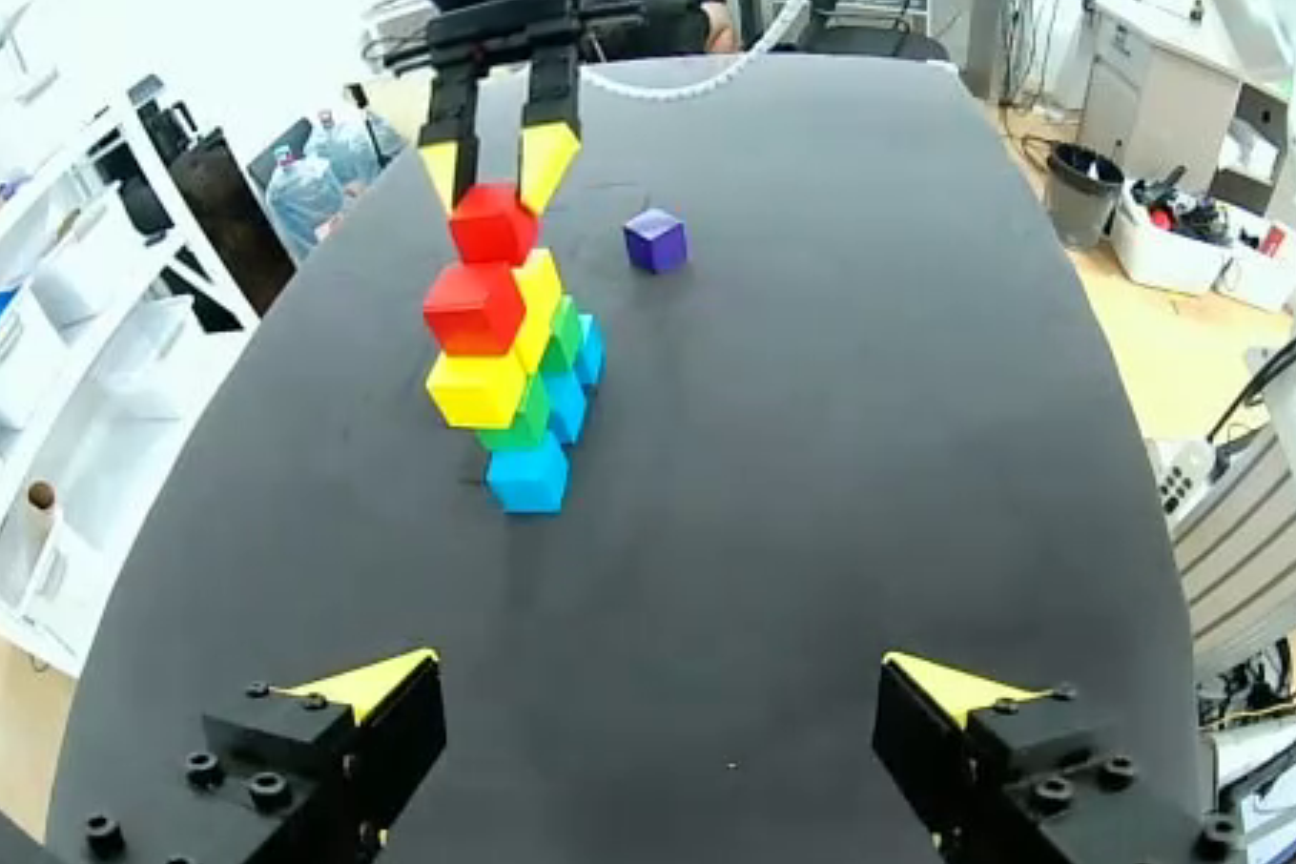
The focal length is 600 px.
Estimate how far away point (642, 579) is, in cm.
27.5
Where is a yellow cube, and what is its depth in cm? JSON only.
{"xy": [479, 393], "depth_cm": 24.4}
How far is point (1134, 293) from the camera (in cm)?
137.8
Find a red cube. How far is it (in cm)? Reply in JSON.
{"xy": [473, 301], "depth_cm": 22.7}
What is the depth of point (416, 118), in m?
1.520
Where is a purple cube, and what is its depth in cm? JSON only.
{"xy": [650, 236], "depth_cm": 38.6}
